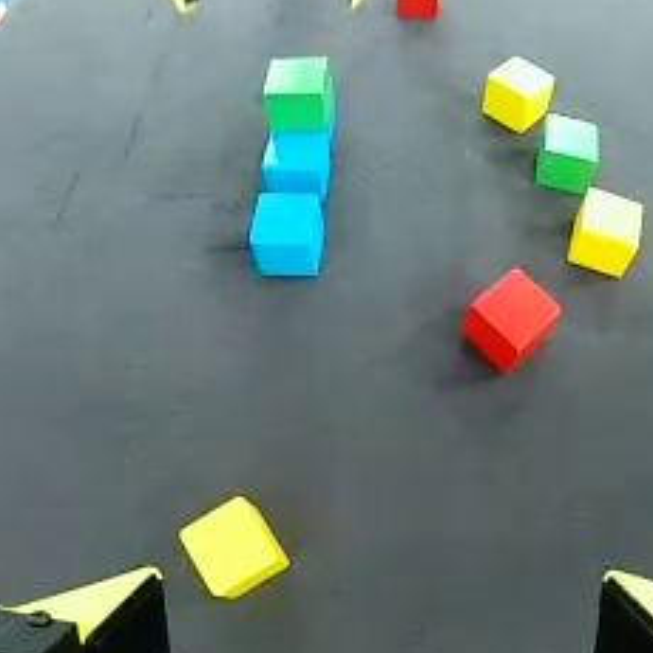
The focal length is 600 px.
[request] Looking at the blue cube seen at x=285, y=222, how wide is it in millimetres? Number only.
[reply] 35
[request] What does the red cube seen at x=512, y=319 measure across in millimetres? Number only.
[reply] 39
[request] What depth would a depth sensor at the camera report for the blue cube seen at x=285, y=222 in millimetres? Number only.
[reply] 280
